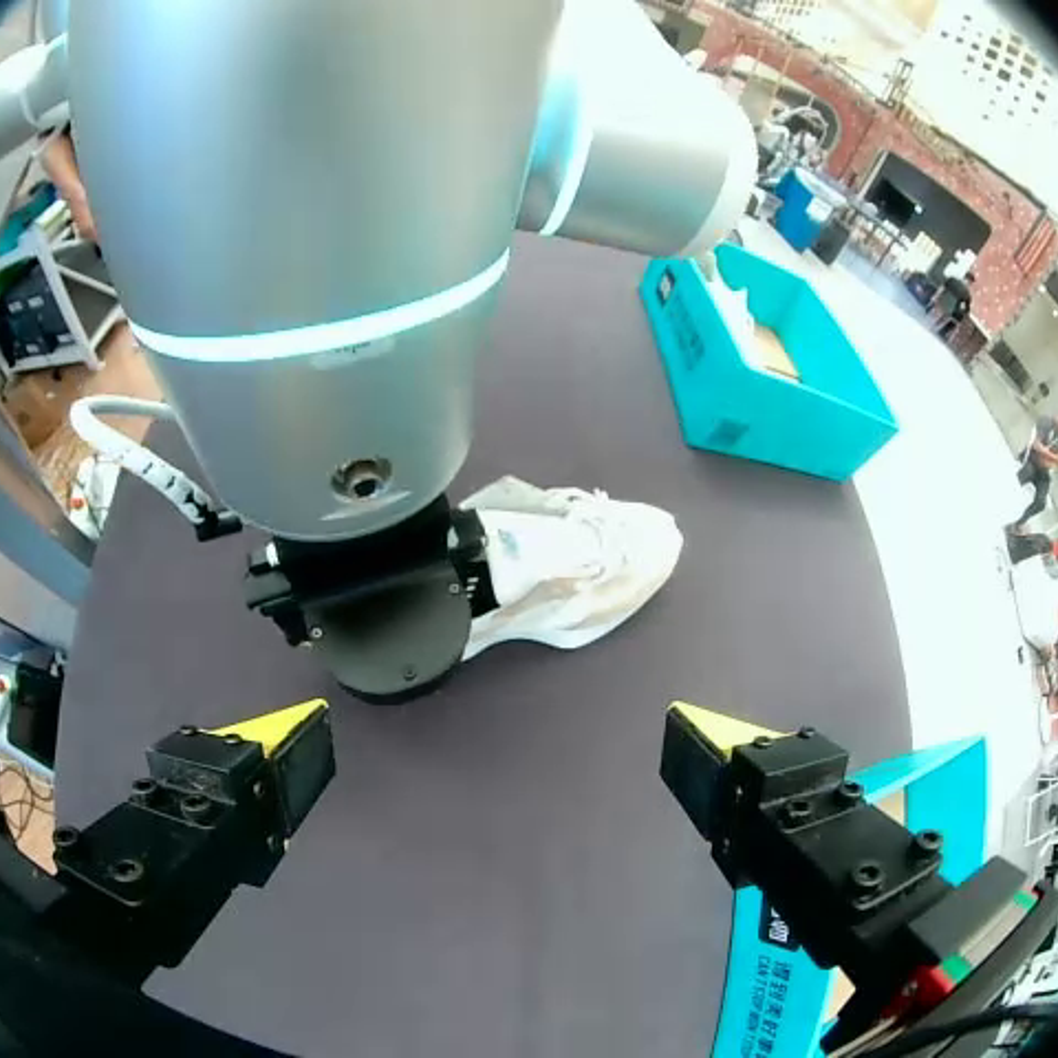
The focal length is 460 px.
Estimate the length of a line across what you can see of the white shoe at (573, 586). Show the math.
Actual size: about 12.8 cm
Endpoints: (573, 490), (573, 646)
Size in pixels = 646 - 490 = 156 px
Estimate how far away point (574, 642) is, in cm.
37.9
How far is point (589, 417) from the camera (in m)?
0.517
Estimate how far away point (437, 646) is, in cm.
18.2
